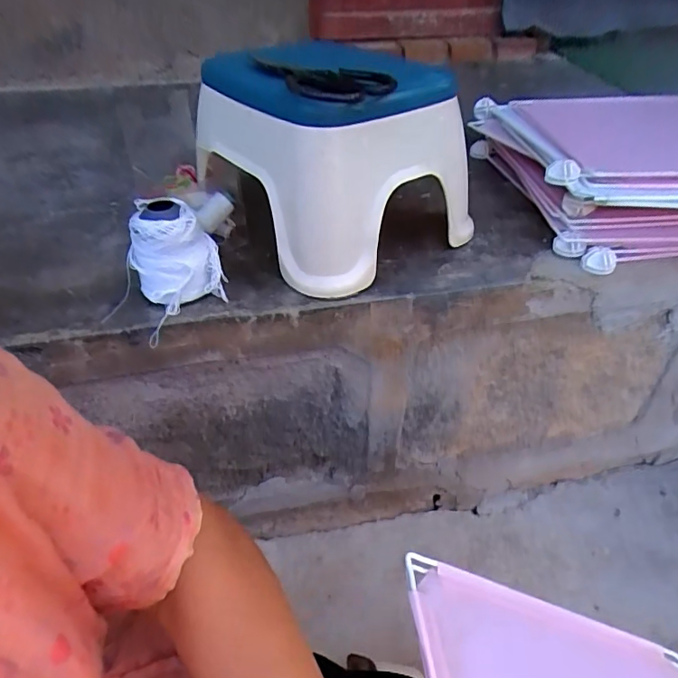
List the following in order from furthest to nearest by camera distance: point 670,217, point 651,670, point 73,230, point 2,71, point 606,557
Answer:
point 2,71
point 606,557
point 73,230
point 670,217
point 651,670

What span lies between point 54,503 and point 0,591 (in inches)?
1.81

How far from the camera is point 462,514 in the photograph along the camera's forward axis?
2.796 feet

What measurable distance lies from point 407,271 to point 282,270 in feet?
0.465

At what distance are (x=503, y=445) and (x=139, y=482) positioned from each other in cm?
62.6

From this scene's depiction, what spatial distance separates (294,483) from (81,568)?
0.512 meters

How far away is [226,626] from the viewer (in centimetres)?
28.4

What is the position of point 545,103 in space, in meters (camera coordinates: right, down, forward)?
(0.342, -0.390, 0.845)

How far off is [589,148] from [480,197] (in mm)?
359

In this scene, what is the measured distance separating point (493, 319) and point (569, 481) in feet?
1.567

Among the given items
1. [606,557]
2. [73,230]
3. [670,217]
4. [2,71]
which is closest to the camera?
[670,217]

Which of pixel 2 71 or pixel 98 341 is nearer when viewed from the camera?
pixel 98 341

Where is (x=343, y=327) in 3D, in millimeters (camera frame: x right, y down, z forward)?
(4, -12, 545)

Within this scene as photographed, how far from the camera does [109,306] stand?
20.73 inches

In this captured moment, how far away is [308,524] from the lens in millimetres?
828

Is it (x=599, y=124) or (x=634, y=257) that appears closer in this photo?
(x=634, y=257)

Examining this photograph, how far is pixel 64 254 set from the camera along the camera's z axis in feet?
2.065

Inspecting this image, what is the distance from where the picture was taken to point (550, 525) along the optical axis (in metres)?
0.844

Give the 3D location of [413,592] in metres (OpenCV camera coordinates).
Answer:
(0.048, 0.164, 0.329)

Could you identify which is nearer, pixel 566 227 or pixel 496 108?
pixel 566 227

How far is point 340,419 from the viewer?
2.176 ft

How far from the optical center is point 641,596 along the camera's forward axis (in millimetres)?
753

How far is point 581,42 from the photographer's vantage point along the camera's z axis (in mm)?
1474
